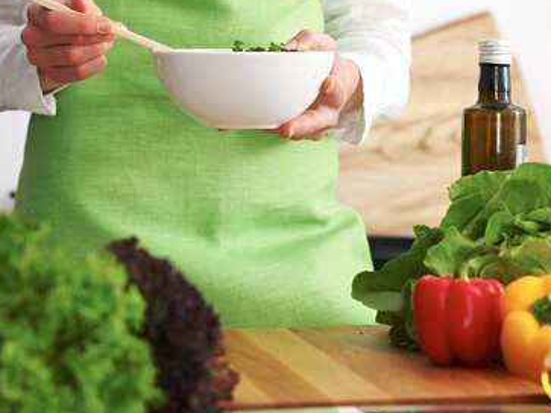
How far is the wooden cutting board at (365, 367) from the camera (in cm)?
182.3
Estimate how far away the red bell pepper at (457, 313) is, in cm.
186.8
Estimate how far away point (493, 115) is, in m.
2.075
